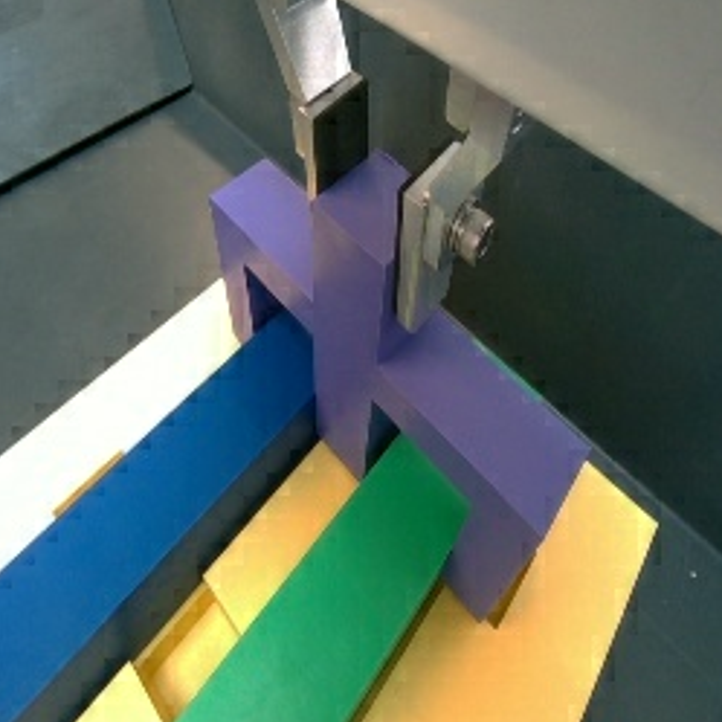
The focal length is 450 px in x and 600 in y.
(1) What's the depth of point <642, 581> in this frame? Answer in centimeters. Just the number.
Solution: 24.6
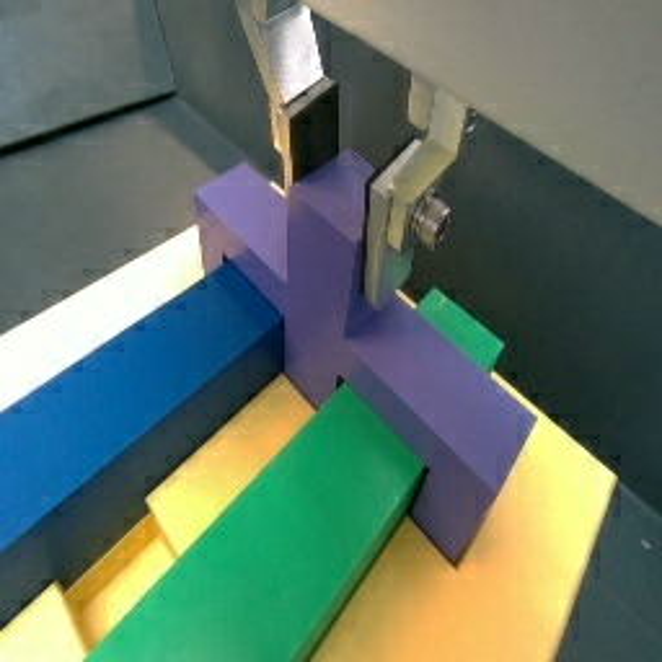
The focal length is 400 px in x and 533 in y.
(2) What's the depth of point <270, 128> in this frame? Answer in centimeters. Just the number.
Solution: 35.9
